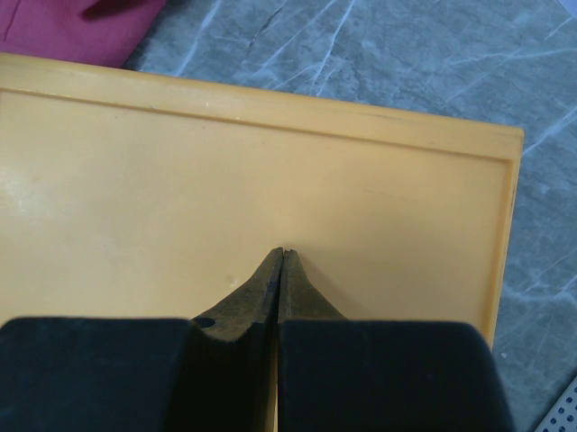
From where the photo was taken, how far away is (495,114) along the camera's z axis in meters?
0.300

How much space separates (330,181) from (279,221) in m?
0.028

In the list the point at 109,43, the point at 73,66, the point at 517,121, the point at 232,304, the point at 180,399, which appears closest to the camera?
the point at 180,399

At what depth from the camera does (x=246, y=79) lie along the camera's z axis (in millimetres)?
288

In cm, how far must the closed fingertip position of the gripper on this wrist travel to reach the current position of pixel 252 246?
1.5

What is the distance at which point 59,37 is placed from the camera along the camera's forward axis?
25.9 cm

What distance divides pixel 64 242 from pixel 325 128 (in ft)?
0.400

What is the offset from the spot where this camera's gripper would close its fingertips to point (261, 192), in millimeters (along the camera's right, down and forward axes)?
(-9, -28, 3)

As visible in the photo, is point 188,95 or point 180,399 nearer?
point 180,399

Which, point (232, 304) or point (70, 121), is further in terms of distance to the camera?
point (70, 121)

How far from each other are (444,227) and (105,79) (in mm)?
155

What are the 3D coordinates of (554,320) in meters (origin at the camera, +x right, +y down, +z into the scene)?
(0.229, 0.095, 0.310)

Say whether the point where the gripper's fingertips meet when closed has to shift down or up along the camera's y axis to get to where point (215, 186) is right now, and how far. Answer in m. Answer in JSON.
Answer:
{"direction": "up", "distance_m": 0.030}

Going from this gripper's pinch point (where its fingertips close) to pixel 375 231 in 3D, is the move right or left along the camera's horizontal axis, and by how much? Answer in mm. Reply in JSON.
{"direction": "right", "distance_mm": 40}

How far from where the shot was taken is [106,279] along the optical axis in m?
0.153

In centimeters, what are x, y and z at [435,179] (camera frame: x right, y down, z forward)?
(5.9, -1.5, 15.1)

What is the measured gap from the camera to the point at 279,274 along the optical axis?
0.113 m

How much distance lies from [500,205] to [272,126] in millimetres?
103

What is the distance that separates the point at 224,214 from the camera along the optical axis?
0.502 ft

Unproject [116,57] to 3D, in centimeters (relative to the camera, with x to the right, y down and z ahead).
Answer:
(-13.5, -11.9, 26.6)

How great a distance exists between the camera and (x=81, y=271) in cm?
15.2

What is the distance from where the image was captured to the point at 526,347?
31.0 cm

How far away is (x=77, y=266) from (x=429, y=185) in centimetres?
15.5

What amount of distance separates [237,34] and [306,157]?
0.622 ft

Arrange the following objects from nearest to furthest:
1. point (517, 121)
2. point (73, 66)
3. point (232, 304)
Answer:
point (232, 304)
point (73, 66)
point (517, 121)

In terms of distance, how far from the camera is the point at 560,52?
0.300m
